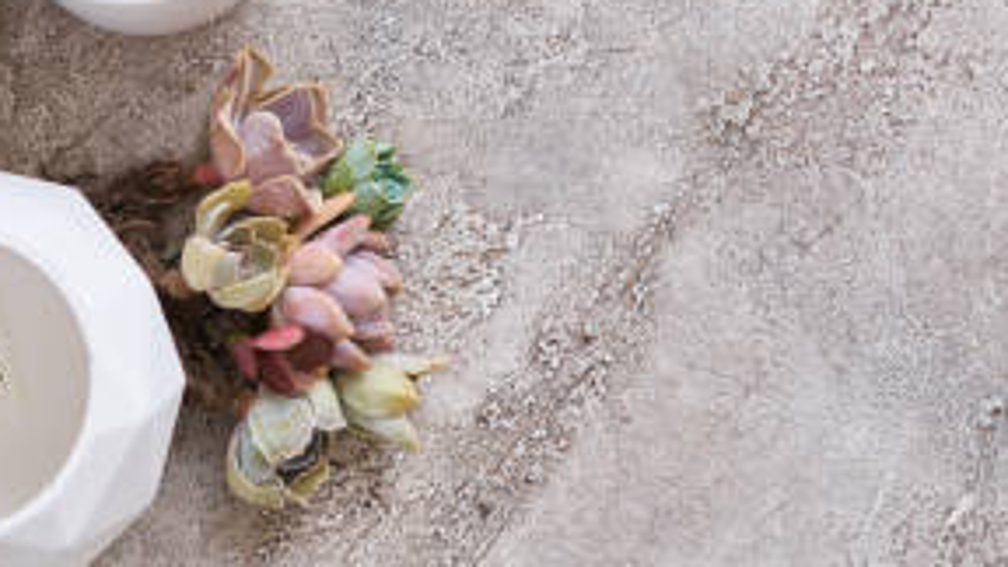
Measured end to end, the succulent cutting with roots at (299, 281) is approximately 10 centimetres.
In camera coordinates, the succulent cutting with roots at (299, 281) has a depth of 65 centimetres.
